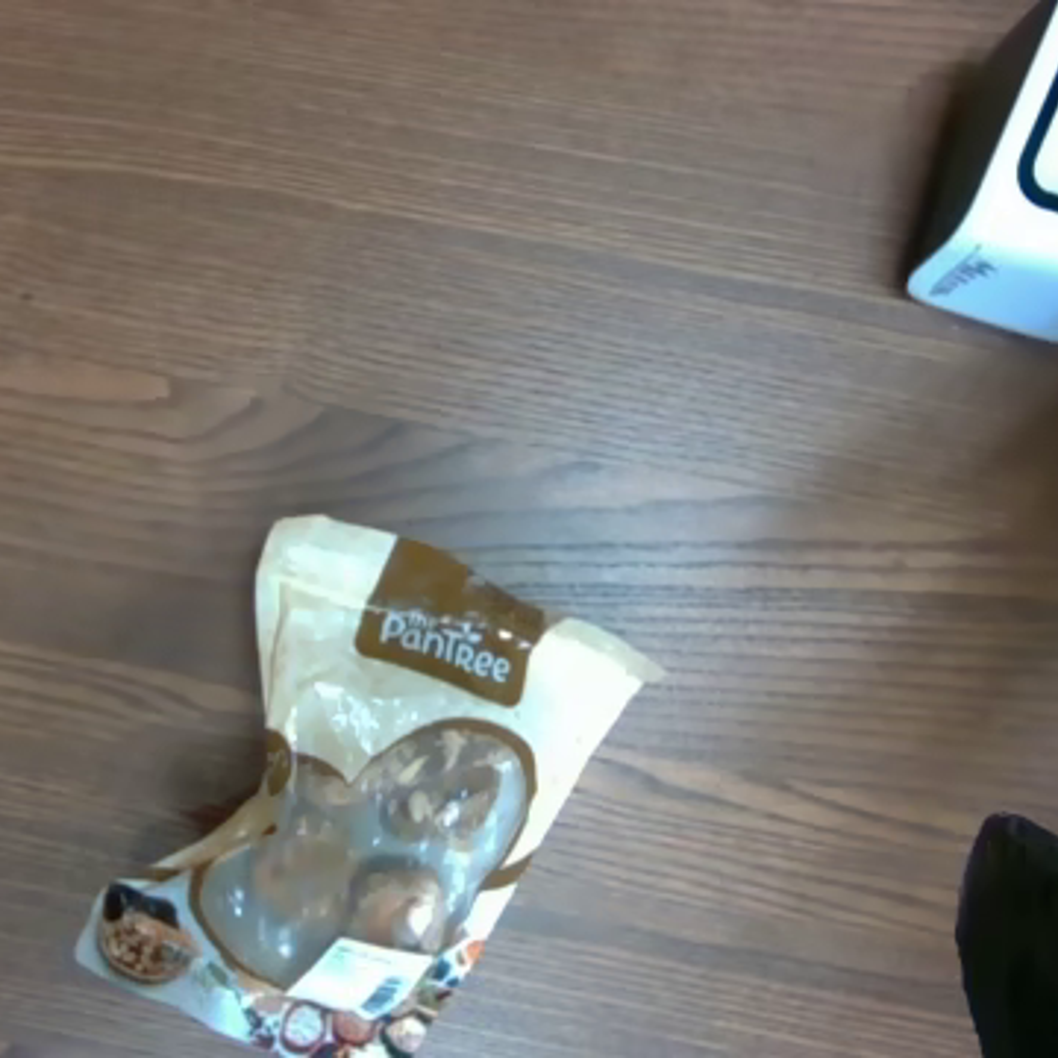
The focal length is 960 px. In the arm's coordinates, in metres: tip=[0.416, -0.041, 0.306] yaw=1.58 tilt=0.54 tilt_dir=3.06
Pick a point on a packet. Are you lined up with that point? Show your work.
Packet: pixel (304, 930)
Spot straight below the gripper: (403, 681)
Gap right in the picture ≈ -0.034 m
Gap up in the picture ≈ -0.087 m
Picture right, in the arm's axes = (cos(yaw), sin(yaw)) = (cos(1.58), sin(1.58)) = (-0.009, 1.000)
Picture up, in the arm's axes = (-sin(yaw), cos(yaw)) = (-1.000, -0.009)
Move = gap right * picture right + gap up * picture up = -0.034 * (-0.009, 1.000) + (-0.087) * (-1.000, -0.009) = (0.087, -0.033) m
Goal = tip + move = (0.416, -0.041) + (0.087, -0.033) = (0.503, -0.074) m
Distance to move = sqrt(0.087^2 + (-0.033)^2) = 0.093 m
Lined up (within 0.02 m)? 0.093 >= 0.02, so no
